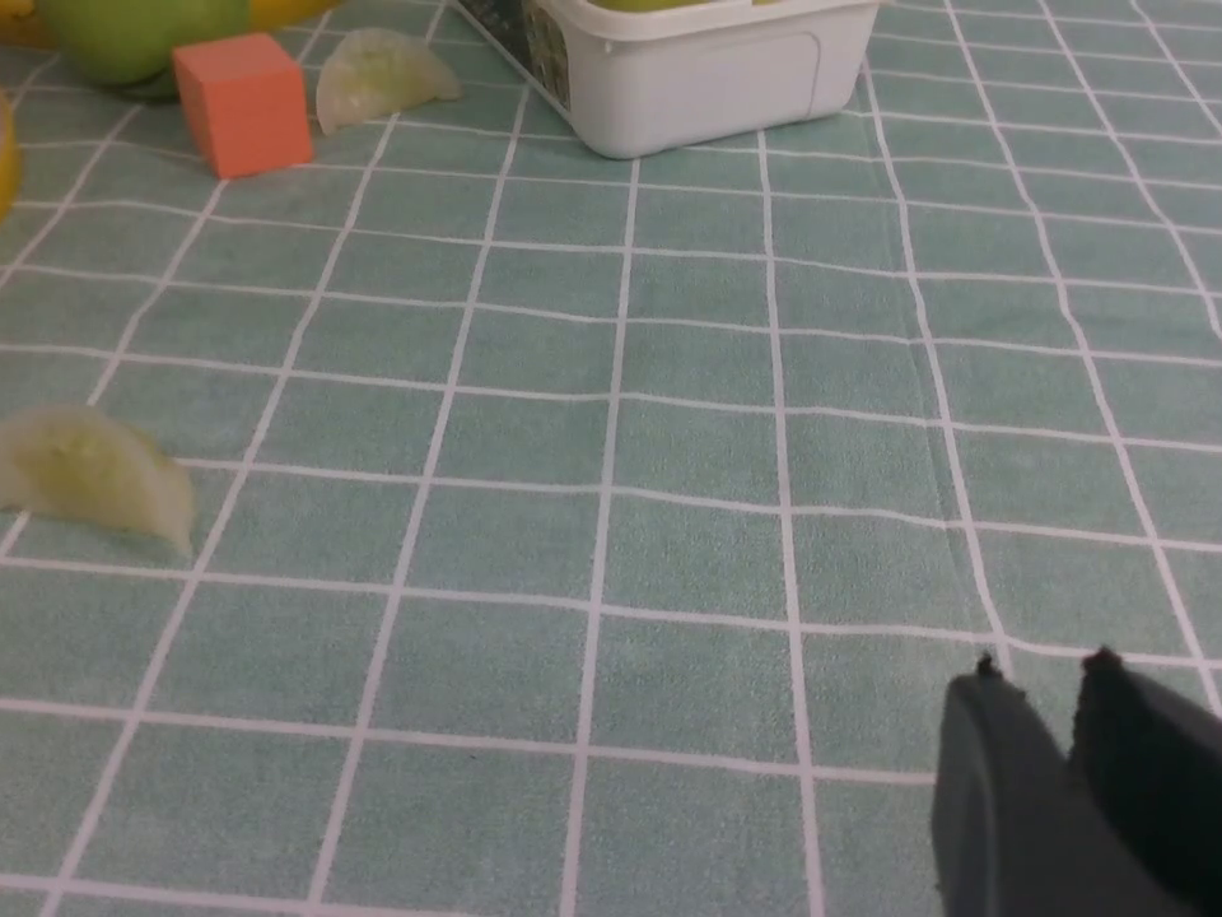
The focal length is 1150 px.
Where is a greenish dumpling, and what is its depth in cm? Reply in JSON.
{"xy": [78, 473], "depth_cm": 28.7}
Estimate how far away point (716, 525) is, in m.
0.306
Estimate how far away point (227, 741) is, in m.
0.253
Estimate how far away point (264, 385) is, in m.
0.341
